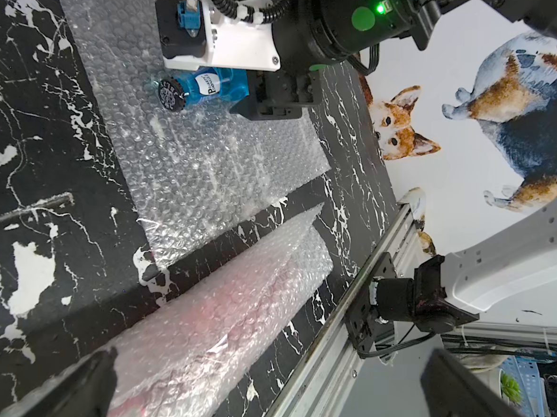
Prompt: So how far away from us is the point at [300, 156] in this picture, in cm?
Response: 44.8

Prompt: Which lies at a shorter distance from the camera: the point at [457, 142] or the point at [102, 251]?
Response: point at [102, 251]

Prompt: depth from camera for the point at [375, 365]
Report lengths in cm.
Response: 52.6

